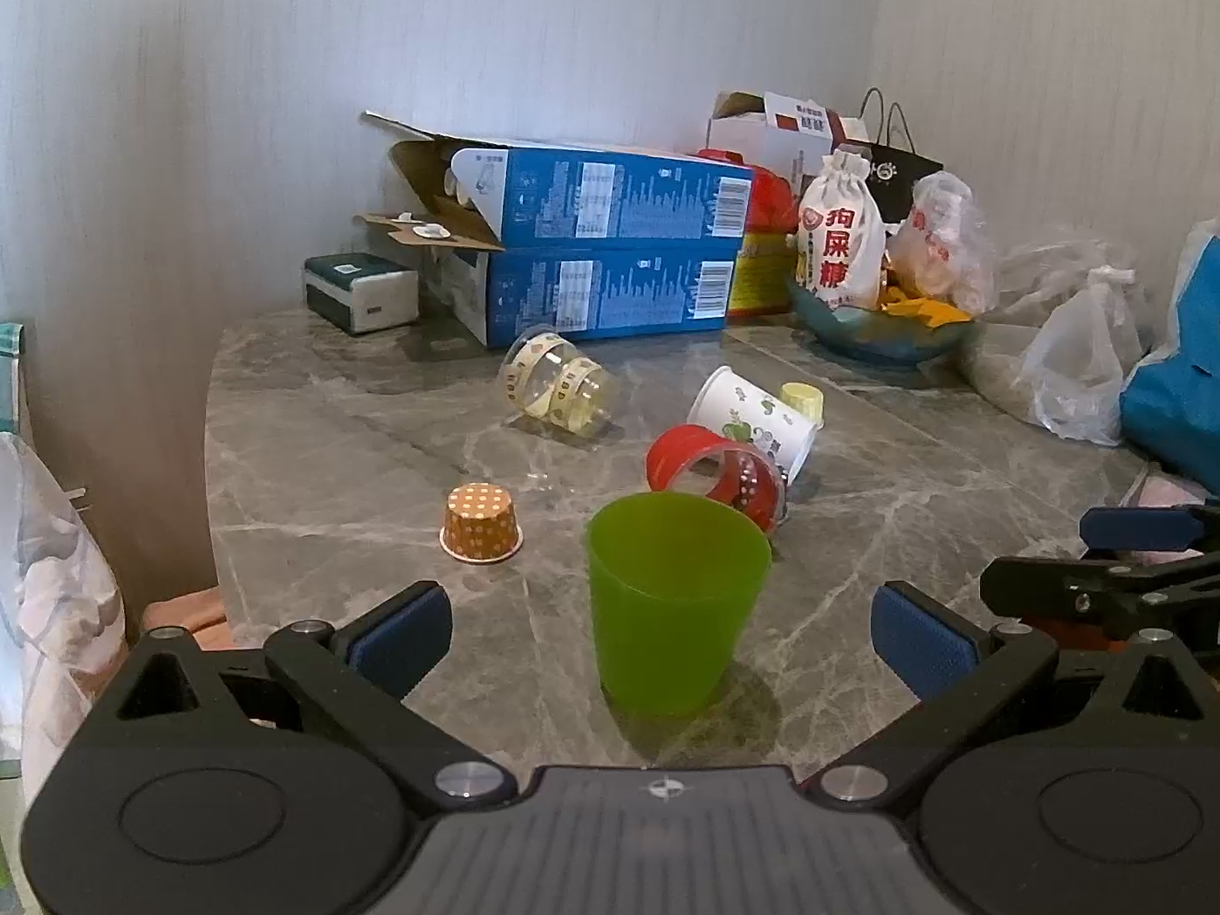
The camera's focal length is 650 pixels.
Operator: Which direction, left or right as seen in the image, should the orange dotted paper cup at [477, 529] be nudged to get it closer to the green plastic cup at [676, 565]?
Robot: right
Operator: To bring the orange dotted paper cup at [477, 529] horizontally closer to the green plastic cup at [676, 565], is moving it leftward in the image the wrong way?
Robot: yes
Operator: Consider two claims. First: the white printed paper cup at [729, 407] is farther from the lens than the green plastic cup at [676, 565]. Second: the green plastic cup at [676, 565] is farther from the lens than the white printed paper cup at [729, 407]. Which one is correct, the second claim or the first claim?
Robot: the first claim
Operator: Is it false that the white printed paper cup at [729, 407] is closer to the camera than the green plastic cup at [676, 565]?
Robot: yes
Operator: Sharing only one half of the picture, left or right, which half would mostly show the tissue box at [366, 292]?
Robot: left
